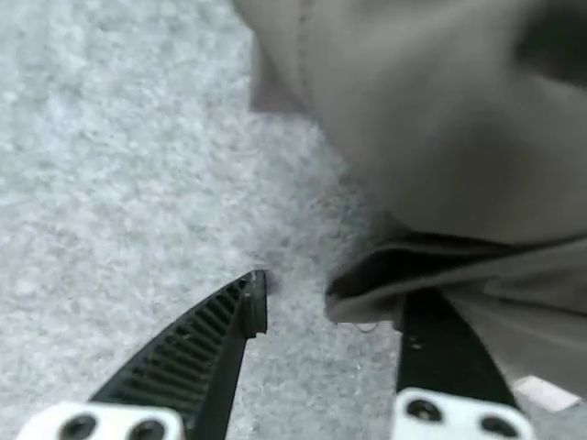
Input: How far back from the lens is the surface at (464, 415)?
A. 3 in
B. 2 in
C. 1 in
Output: A
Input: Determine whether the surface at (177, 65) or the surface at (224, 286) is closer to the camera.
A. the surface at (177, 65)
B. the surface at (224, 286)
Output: A
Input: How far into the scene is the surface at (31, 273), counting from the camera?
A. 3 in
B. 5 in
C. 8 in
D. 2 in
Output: B
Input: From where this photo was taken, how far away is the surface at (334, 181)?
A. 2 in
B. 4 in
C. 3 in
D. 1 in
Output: B
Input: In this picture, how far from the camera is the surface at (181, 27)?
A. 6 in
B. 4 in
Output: B
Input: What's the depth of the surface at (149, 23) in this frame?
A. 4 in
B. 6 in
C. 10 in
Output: A
